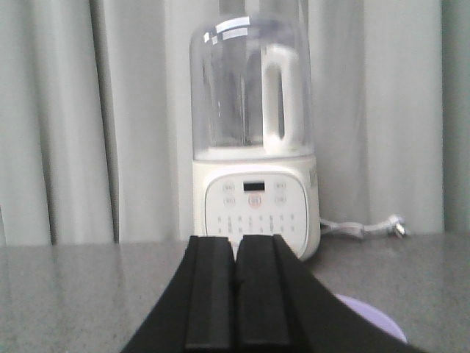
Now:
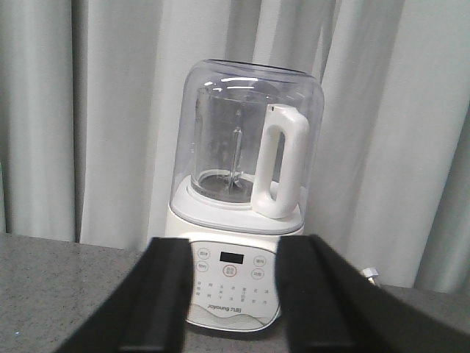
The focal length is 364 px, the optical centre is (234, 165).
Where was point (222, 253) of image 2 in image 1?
[244, 184]
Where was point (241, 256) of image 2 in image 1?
[262, 183]
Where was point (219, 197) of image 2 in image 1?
[235, 147]
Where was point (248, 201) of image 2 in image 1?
[261, 146]
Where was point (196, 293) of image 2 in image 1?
[229, 232]
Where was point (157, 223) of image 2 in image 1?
[187, 206]
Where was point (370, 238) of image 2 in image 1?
[389, 185]
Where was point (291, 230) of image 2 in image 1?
[303, 156]
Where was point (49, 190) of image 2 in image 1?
[86, 193]
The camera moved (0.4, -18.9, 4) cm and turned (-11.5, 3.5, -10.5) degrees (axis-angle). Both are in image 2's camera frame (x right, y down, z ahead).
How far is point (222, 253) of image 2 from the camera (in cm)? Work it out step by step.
In image 1: (244, 184)
Lens distortion: small
With the camera's turn undone = (244, 184) rotated by (11.5, -3.5, 10.5) degrees = (225, 110)
Shift in y = 110 - 253 = -143 px
Pixels from centre = 110 - 165 = -55 px
Depth = (focal length * move down - pixels from centre * move ahead) / shift = (364 * (-18.9) - (-55) * 4) / (-143) = (-6879.6 - (-220)) / (-143) = -6659.6 / (-143) = 46.6 cm
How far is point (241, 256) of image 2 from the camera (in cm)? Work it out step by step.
In image 1: (262, 183)
Lens distortion: small
With the camera's turn undone = (262, 183) rotated by (11.5, -3.5, 10.5) degrees = (243, 113)
Shift in y = 113 - 256 = -143 px
Pixels from centre = 113 - 165 = -52 px
Depth = (focal length * move down - pixels from centre * move ahead) / shift = (364 * (-18.9) - (-52) * 4) / (-143) = (-6879.6 - (-208)) / (-143) = -6671.6 / (-143) = 46.7 cm
